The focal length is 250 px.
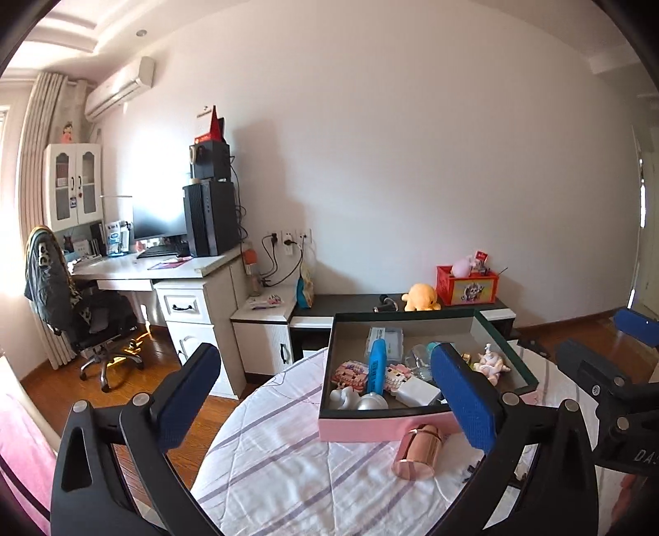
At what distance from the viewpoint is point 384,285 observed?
1.455 metres

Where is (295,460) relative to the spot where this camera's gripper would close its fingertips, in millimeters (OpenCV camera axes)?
(-30, 174, 92)

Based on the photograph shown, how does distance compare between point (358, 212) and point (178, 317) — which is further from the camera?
point (358, 212)

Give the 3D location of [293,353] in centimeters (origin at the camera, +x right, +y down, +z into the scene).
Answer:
(-15.1, 40.8, 120.2)

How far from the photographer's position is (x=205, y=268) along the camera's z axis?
0.987 metres

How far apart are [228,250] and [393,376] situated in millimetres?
1140

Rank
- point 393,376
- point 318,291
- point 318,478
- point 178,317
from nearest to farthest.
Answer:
point 318,478, point 393,376, point 178,317, point 318,291

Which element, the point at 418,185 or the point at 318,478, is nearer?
the point at 318,478

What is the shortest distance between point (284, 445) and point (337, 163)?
132.7 cm

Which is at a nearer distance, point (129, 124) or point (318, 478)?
point (318, 478)

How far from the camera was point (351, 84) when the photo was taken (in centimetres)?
116.4

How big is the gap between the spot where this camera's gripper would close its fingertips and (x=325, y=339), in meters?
1.111

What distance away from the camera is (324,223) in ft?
4.577

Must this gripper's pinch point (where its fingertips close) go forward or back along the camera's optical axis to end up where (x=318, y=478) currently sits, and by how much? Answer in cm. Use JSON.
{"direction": "forward", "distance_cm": 6.9}

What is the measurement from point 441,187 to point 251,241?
1.150 meters

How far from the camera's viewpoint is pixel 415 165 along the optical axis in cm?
125.8

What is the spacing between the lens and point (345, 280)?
1.470 metres

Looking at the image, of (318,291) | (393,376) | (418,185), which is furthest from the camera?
(318,291)

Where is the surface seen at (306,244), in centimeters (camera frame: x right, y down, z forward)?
(-9.6, -15.1, 143.6)

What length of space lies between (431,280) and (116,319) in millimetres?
1997

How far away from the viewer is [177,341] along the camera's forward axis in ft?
3.557

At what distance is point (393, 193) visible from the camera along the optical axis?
131.3cm

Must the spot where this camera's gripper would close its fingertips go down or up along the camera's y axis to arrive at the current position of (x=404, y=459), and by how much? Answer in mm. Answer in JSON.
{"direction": "down", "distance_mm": 145}

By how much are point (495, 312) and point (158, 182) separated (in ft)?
6.856

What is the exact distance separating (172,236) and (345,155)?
1174mm

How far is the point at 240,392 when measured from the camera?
1212 mm

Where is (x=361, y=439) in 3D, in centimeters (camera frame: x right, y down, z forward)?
(4.4, 19.4, 24.3)
